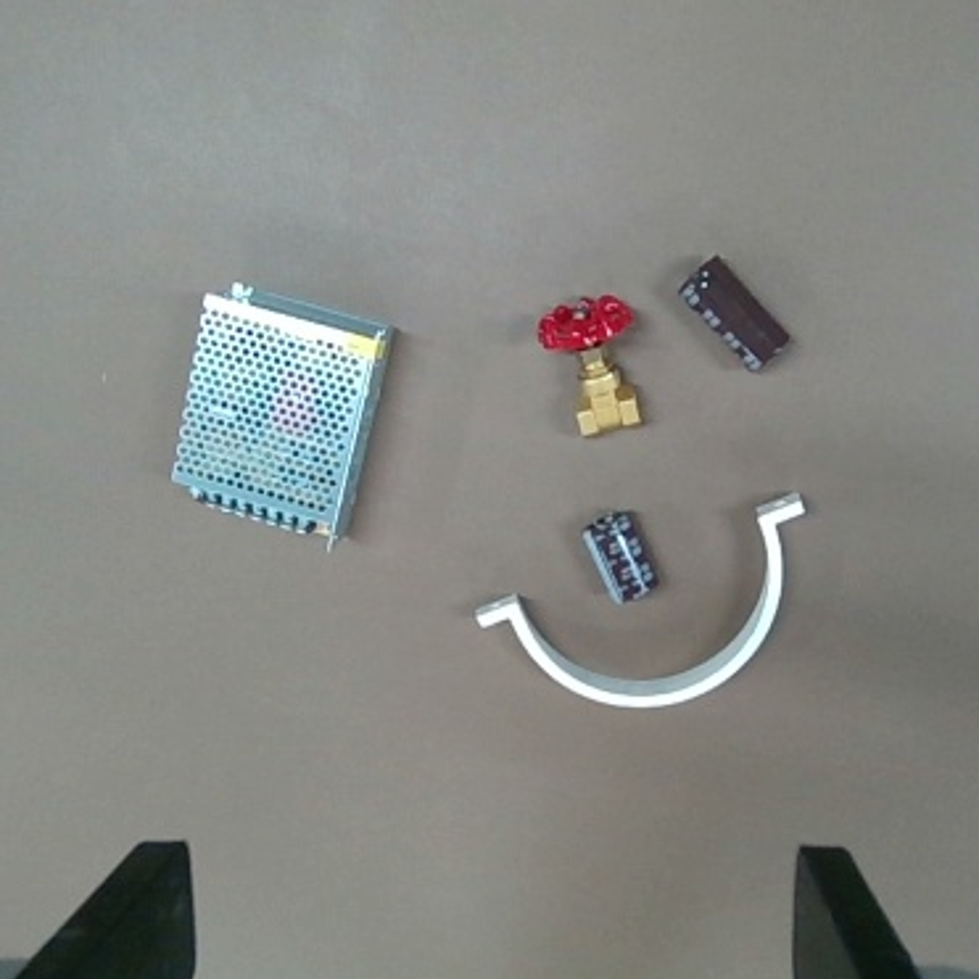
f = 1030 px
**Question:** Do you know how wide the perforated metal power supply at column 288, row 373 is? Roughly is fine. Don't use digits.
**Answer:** four inches

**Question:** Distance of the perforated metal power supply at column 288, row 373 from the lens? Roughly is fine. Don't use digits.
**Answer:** twenty-two inches

